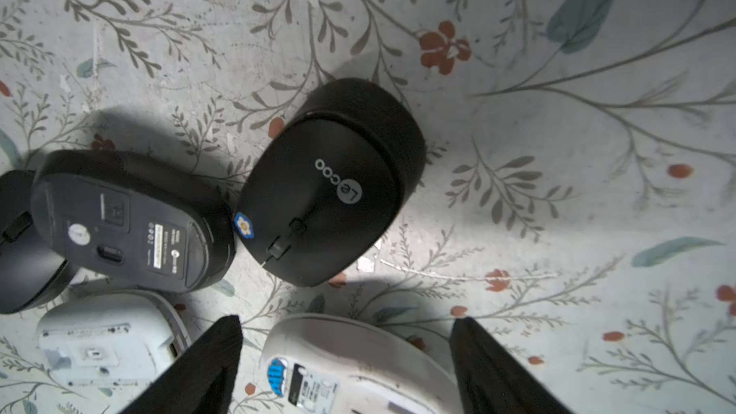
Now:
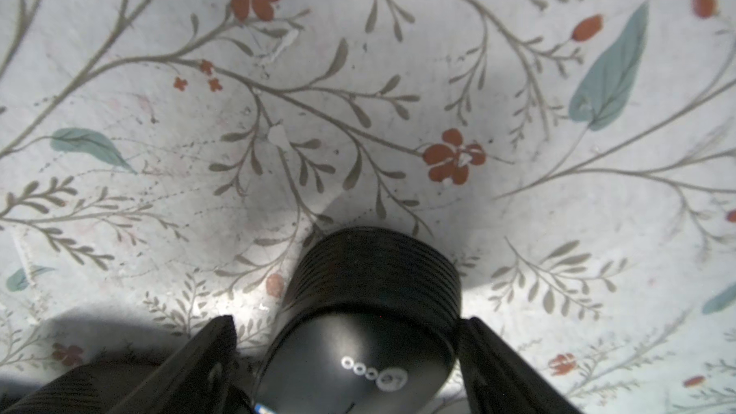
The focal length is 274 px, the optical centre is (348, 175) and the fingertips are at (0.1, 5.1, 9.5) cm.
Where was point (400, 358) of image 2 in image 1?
[361, 175]
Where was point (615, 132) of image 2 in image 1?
[583, 59]
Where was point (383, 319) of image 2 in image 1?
[358, 135]
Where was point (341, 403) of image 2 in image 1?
[304, 205]
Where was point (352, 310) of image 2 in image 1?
[335, 120]
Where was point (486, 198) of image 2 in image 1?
[463, 93]
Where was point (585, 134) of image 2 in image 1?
[556, 54]
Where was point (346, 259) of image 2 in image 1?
[340, 90]
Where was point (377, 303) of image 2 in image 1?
[357, 123]
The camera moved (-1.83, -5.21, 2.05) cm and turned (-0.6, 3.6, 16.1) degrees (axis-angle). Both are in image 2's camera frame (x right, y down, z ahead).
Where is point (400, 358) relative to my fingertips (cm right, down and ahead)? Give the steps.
In image 1: (361, 175)
Lens distortion: small
Without the rotation = (361, 175) rotated by (0.6, -3.6, -16.1) degrees = (343, 171)
Shift in y = 171 − 358 = -187 px
Pixels from centre = 171 − 175 = -4 px
Depth = (focal length × move down − pixels from centre × move ahead) / shift = (274 × (-5.21) − (-4) × 2.05) / (-187) = (-1427.54 − (-8.2)) / (-187) = -1419.34 / (-187) = 7.6 cm
Right of the camera ≈ 1.4 cm
Down from the camera ≈ 4.8 cm
Offset = (right, down, depth) − fingertips = (1.4, 4.8, 7.6) − (0.1, 5.1, 9.5) = (1.3, -0.3, -1.9) cm
Between the fingers? maybe
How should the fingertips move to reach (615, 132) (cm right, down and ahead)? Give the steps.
In image 1: (583, 59)
Lens distortion: small
Without the rotation = (583, 59) rotated by (0.6, -3.6, -16.1) degrees = (517, 5)
Shift in y = 5 − 132 = -127 px
Pixels from centre = 5 − 175 = -170 px
Depth = (focal length × move down − pixels from centre × move ahead) / shift = (274 × (-5.21) − (-170) × 2.05) / (-127) = (-1427.54 − (-348.5)) / (-127) = -1079.04 / (-127) = 8.5 cm
Right of the camera = (x − centre x) × depth / focal length = (615 − 348) × 8.5 / 274 = 8.3 cm
Down from the camera = (y − centre y) × depth / focal length = (132 − 175) × 8.5 / 274 = -1.3 cm
Offset = (right, down, depth) − fingertips = (8.3, -1.3, 8.5) − (0.1, 5.1, 9.5) = (8.2, -6.4, -1.0) cm
Between the fingers? no
